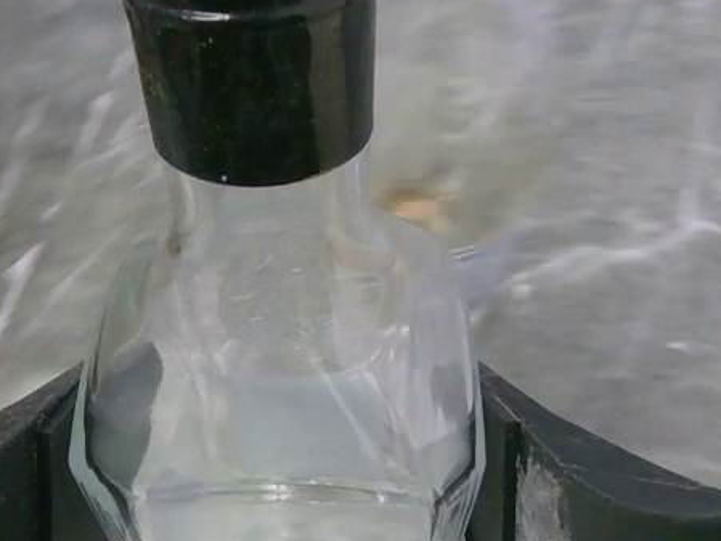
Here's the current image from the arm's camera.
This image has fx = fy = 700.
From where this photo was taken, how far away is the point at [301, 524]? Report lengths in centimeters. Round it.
approx. 10 cm
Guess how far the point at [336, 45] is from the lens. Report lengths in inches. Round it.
approx. 3 in
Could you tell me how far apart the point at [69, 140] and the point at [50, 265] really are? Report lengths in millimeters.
approx. 88 mm
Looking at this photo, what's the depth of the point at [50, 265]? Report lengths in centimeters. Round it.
approx. 36 cm
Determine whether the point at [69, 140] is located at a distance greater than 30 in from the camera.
nope
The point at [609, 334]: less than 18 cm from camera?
nope
